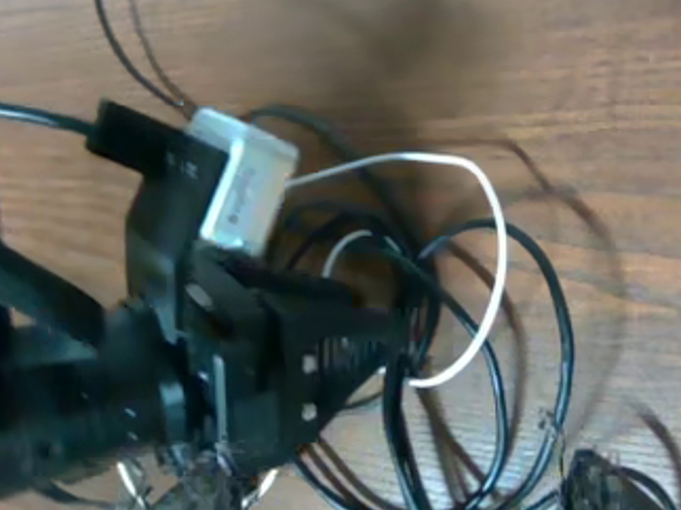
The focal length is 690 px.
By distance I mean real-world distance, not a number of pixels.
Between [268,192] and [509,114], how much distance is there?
13.1 centimetres

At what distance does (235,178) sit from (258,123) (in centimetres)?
16.1

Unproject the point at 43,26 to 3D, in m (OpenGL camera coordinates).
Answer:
(-0.213, 0.165, -0.510)

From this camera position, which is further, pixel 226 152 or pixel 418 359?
pixel 418 359

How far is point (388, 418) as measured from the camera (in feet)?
1.048

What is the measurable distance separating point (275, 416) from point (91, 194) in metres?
0.267

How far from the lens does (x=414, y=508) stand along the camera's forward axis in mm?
302

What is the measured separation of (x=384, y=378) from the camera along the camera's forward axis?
323mm

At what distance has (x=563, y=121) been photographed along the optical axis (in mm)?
304

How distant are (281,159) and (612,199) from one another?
0.143m

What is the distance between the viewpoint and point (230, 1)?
1.368ft

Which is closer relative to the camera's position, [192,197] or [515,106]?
[192,197]

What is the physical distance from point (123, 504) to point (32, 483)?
0.648ft

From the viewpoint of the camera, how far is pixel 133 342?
25.0 centimetres

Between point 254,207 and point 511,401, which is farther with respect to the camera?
point 511,401

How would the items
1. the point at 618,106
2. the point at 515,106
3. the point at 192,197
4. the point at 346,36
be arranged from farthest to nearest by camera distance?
the point at 346,36
the point at 515,106
the point at 618,106
the point at 192,197

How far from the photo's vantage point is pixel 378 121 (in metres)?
0.354

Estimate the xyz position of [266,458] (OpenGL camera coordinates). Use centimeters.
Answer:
(-2.7, -7.7, -25.7)

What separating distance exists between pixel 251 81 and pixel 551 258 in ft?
0.669

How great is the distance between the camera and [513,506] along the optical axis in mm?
294

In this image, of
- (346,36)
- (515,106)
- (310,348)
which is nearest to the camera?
(310,348)

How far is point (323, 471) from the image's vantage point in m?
0.346

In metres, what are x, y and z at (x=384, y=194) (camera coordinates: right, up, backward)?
(0.023, 0.030, -0.346)
